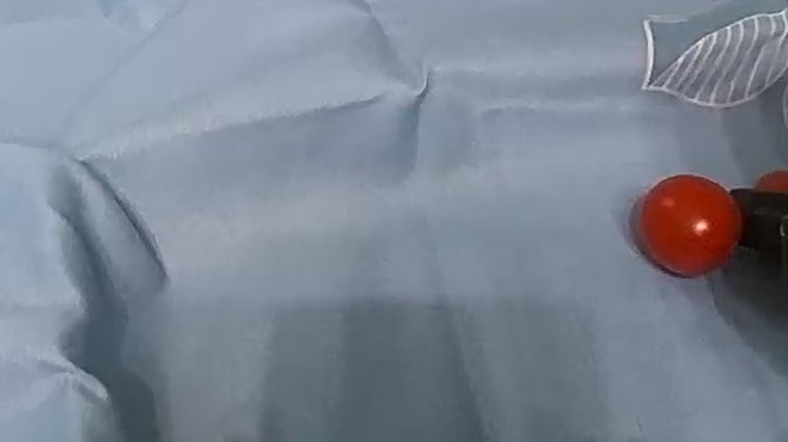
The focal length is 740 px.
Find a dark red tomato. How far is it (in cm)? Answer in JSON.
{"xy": [689, 218], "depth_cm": 20.6}
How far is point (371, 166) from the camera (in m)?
0.22
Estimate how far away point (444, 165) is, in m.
0.23
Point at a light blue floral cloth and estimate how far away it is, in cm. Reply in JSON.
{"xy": [211, 109], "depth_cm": 20.6}
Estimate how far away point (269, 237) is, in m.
0.21
